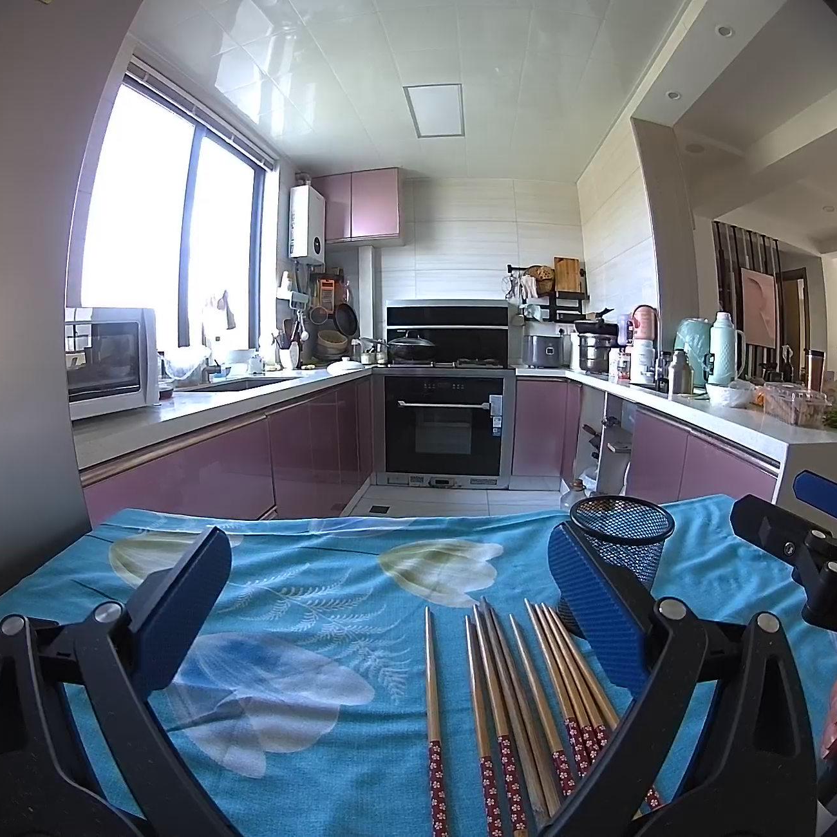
Between the built-in oven seen at (447, 425) and the blue floral cloth, what's closest to the camera?
the blue floral cloth
The built-in oven seen at (447, 425): how wide? [cm]
~82 cm
